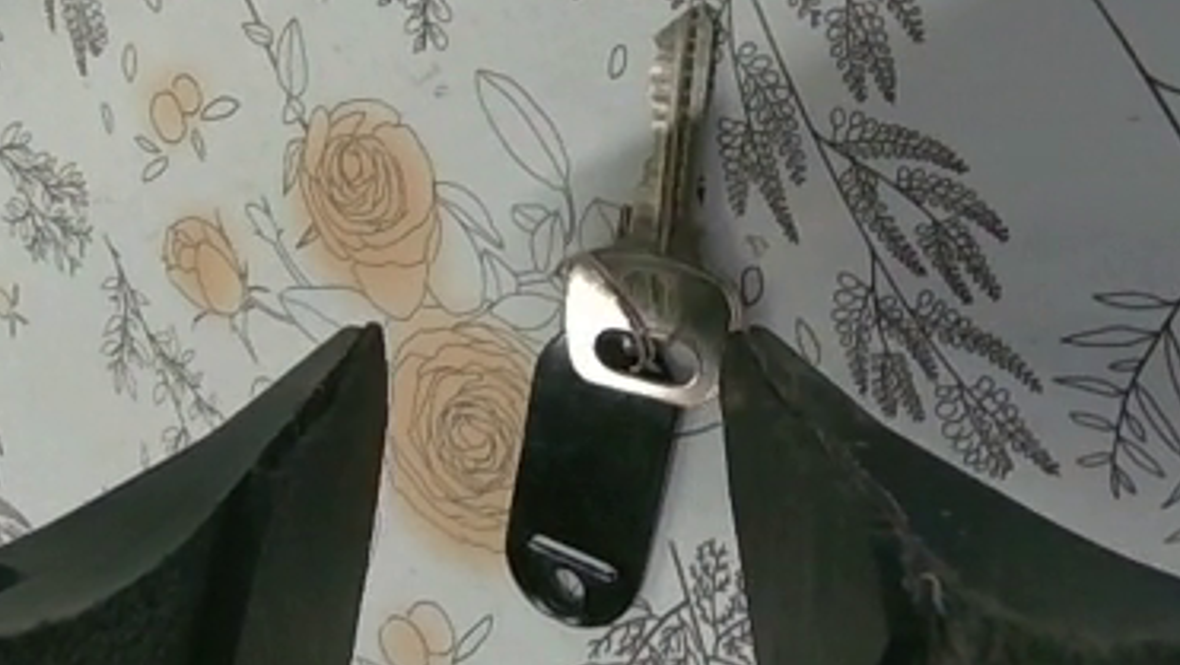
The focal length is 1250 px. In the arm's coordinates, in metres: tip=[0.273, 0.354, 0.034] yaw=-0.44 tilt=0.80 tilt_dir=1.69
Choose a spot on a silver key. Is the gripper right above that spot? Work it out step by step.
Silver key: pixel (653, 316)
Going straight down, the gripper lands at: (642, 299)
Error right in the image ~ 0.002 m
Error up in the image ~ -0.002 m
Image right, in the arm's axes = (cos(yaw), sin(yaw)) = (cos(-0.44), sin(-0.44)) = (0.905, -0.426)
Image up, in the arm's axes = (-sin(yaw), cos(yaw)) = (0.426, 0.905)
Move = error right * image right + error up * image up = 0.002 * (0.905, -0.426) + (-0.002) * (0.426, 0.905) = (0.001, -0.003) m
New position = tip + move = (0.273, 0.354) + (0.001, -0.003) = (0.274, 0.351) m
Length of the move = sqrt(0.001**2 + (-0.003)**2) = 0.003 m
Lined up (within 0.02 m)? 0.003 < 0.02, so yes
